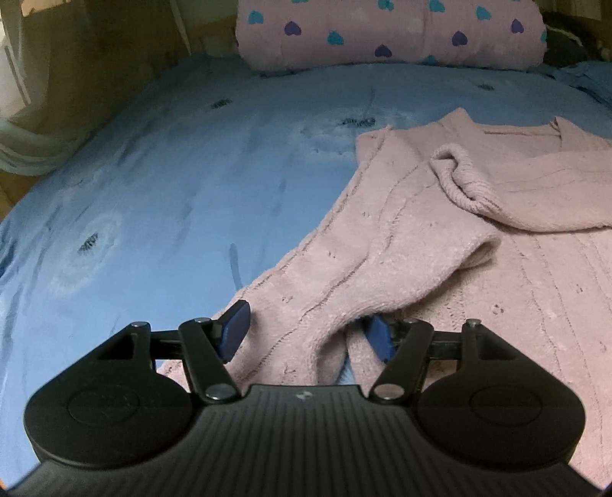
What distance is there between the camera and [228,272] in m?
0.219

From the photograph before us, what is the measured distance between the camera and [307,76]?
61.9cm

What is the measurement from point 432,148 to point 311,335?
0.752 ft

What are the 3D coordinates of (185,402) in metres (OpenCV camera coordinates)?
(-0.027, 0.037, 0.053)

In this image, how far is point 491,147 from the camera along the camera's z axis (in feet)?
0.841

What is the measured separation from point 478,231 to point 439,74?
56.4 cm

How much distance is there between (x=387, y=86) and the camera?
1.554ft

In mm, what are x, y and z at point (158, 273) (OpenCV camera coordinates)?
(-134, 30, 234)

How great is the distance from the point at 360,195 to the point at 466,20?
24.82 inches

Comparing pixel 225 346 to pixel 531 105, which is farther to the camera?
pixel 531 105

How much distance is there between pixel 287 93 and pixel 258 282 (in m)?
0.475

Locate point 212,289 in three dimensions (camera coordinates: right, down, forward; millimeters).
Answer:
(-72, 38, 209)

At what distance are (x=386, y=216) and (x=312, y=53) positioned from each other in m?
0.619

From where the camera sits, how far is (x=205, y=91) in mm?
739

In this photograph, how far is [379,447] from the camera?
0.042 m

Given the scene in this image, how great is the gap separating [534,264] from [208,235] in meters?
0.274

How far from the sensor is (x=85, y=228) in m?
0.323

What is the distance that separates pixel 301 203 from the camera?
0.262 metres

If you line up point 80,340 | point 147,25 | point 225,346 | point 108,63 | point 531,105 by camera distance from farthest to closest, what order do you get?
point 147,25, point 108,63, point 531,105, point 80,340, point 225,346

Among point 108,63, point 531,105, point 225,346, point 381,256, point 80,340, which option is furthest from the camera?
point 108,63

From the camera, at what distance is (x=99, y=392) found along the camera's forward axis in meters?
0.048

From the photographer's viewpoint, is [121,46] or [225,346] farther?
[121,46]

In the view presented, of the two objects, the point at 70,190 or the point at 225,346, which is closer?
the point at 225,346
